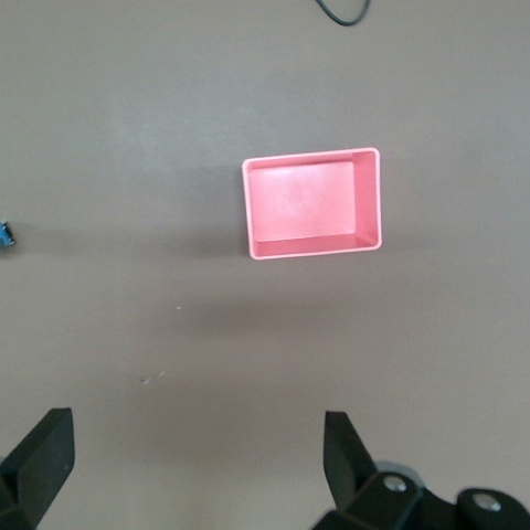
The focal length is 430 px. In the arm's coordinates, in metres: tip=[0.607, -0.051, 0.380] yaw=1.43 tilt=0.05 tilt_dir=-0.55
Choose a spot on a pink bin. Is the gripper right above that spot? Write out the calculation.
Pink bin: at (313, 203)
Spot straight below the gripper: (226, 263)
Error right in the picture ~ 0.108 m
Error up in the picture ~ 0.073 m
Picture right, in the arm's axes = (cos(yaw), sin(yaw)) = (cos(1.43), sin(1.43)) = (0.140, 0.990)
Picture up, in the arm's axes = (-sin(yaw), cos(yaw)) = (-0.990, 0.140)
Move = error right * picture right + error up * picture up = 0.108 * (0.140, 0.990) + 0.073 * (-0.990, 0.140) = (-0.057, 0.117) m
Goal = tip + move = (0.607, -0.051) + (-0.057, 0.117) = (0.550, 0.066) m
Distance to move = sqrt((-0.057)**2 + 0.117**2) = 0.130 m
Lined up (within 0.02 m)? 0.130 >= 0.02, so no
